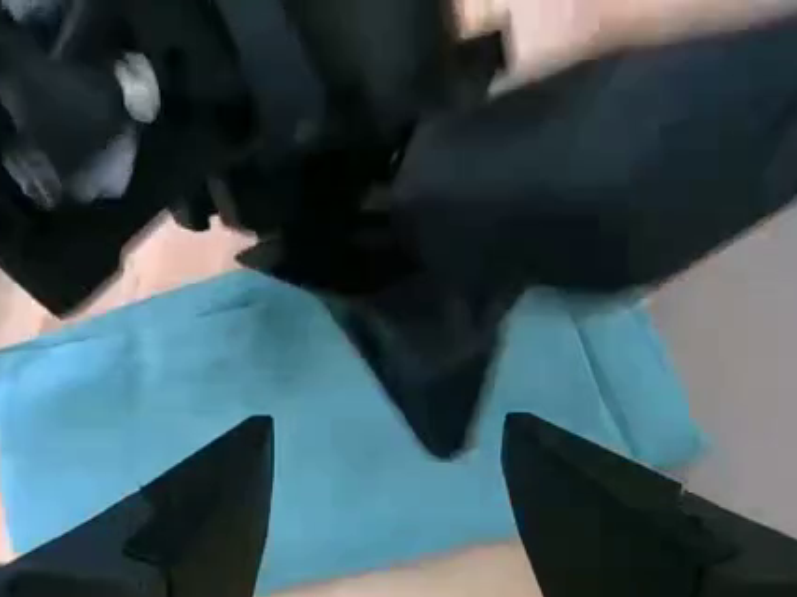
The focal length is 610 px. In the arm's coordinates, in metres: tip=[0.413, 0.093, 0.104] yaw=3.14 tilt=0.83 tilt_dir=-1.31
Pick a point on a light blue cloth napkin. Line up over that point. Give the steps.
Light blue cloth napkin: at (112, 394)
Going straight down, the gripper lands at: (453, 531)
Gap right in the picture ~ -0.139 m
Gap up in the picture ~ 0.061 m
Picture right, in the arm's axes = (cos(yaw), sin(yaw)) = (cos(3.14), sin(3.14)) = (-1.000, 0.002)
Picture up, in the arm's axes = (-sin(yaw), cos(yaw)) = (-0.002, -1.000)
Move = gap right * picture right + gap up * picture up = -0.139 * (-1.000, 0.002) + 0.061 * (-0.002, -1.000) = (0.139, -0.061) m
Goal = tip + move = (0.413, 0.093) + (0.139, -0.061) = (0.552, 0.032) m
Distance to move = sqrt(0.139**2 + (-0.061)**2) = 0.152 m
Lined up before the move (within 0.02 m)? 0.152 >= 0.02, so no
